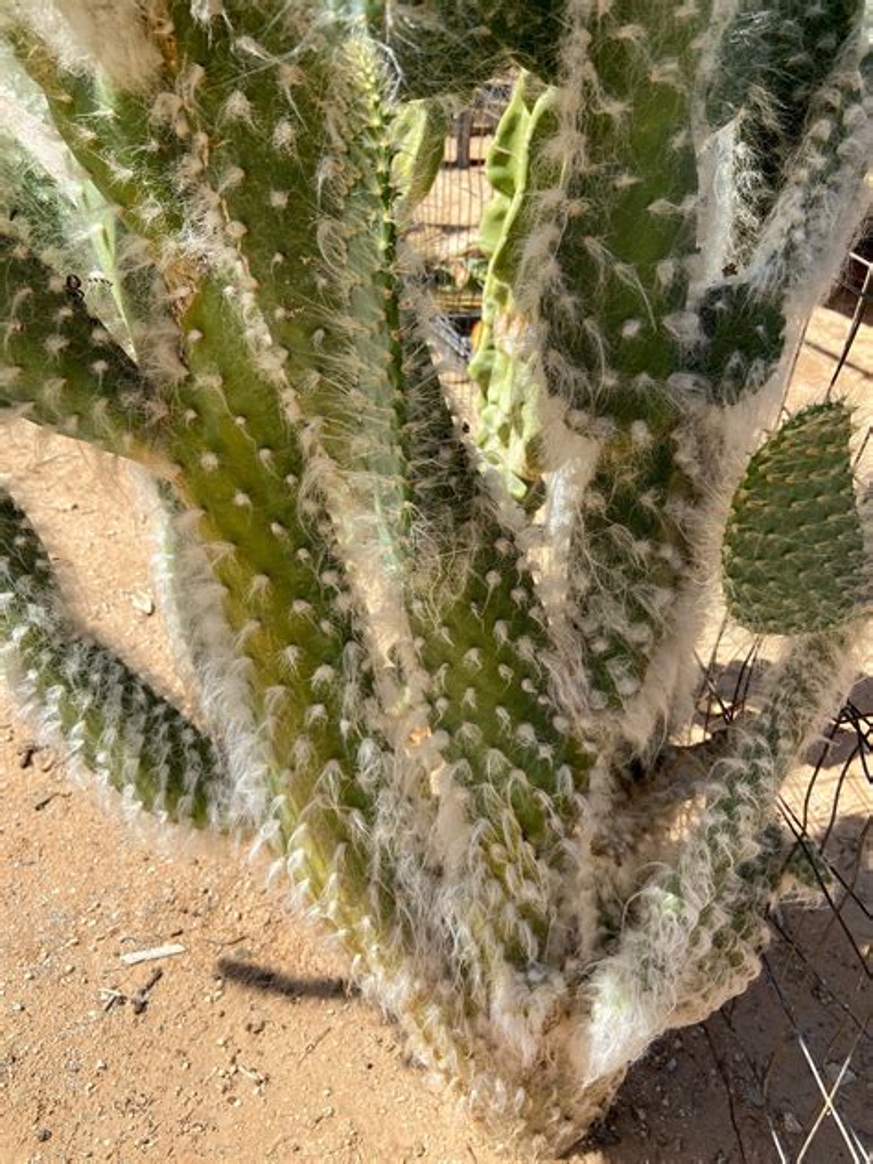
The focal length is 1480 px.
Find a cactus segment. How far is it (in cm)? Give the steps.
Location: (798, 531)
Endpoints: (785, 634), (814, 406)
Apparent size = √((814 - 785)² + (634 - 406)²) = 230 px
Actual size ≈ 12.5 cm
Distance from the camera = focal length × actual size / apparent size = 1480 × 12.5 / 230 = 80.4 cm
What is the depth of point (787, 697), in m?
0.881
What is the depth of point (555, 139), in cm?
77.6
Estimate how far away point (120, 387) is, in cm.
76.6
